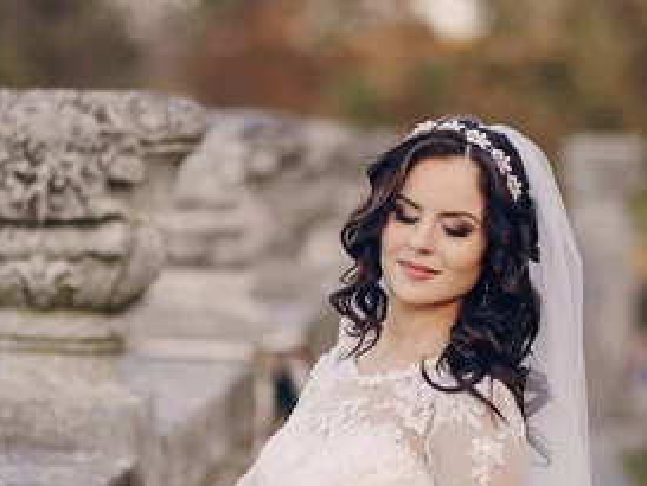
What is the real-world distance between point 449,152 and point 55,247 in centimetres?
97

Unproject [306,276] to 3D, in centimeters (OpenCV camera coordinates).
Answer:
(-8, 16, 963)

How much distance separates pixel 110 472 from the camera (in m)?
4.02

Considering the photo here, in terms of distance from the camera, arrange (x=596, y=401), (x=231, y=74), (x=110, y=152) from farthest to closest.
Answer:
(x=231, y=74) > (x=596, y=401) > (x=110, y=152)

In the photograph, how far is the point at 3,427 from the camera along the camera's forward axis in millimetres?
4247

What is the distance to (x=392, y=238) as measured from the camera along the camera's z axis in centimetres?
345

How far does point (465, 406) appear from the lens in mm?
3266

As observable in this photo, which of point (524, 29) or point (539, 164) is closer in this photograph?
point (539, 164)

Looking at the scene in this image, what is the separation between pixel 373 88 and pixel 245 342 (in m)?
23.1

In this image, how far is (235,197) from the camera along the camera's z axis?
6450mm

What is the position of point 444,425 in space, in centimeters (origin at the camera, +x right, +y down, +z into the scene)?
(20, 30, 324)

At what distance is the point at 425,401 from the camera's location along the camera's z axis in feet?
10.9

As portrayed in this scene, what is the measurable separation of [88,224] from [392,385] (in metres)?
0.88

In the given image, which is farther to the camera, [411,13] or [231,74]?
[231,74]

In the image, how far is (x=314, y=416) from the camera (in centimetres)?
351

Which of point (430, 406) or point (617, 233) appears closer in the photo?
point (430, 406)

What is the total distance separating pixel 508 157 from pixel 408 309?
323 millimetres

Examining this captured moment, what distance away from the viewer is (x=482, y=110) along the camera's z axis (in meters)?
27.3

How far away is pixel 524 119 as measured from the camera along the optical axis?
27.7m

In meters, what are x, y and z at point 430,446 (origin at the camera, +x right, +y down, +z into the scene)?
(0.18, 0.34, 3.26)

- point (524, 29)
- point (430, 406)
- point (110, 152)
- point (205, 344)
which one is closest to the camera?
point (430, 406)

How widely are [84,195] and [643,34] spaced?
24643 millimetres

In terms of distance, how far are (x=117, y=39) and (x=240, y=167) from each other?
23.9 meters
